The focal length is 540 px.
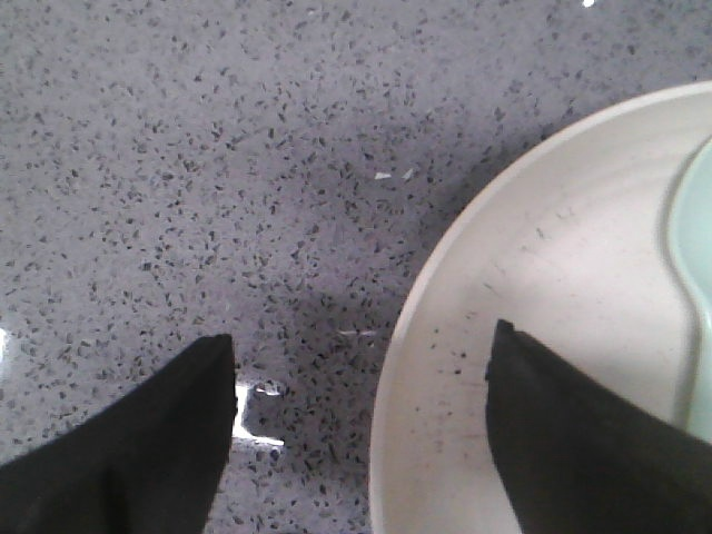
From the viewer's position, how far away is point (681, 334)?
0.158 meters

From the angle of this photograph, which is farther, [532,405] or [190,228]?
[190,228]

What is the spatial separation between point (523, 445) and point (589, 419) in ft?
0.070

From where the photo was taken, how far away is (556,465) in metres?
0.087

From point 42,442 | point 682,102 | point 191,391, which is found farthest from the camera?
point 42,442

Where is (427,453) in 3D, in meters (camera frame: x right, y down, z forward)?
(0.020, 0.061, 0.158)

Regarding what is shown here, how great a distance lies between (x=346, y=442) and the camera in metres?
0.161

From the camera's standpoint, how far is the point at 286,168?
0.577 ft

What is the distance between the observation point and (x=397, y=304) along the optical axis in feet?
0.547

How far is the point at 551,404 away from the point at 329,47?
5.33 inches

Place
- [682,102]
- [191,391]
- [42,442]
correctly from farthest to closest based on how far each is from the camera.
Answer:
[42,442] → [682,102] → [191,391]

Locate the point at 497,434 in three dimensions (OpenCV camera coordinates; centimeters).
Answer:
(2.8, 3.8, 10.9)

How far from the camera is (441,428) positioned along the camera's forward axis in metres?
0.159

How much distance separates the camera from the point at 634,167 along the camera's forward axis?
158 mm

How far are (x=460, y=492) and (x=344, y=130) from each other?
114 mm

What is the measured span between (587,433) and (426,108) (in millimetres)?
119

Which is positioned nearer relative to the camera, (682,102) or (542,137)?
(682,102)

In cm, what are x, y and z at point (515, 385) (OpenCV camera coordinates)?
(3.0, 2.7, 10.2)

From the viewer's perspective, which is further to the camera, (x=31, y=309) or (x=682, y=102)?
(x=31, y=309)

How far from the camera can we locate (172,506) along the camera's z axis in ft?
0.278

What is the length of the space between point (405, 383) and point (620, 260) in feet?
0.238

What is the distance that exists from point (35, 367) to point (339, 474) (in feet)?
0.332

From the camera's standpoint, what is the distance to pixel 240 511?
6.35 inches
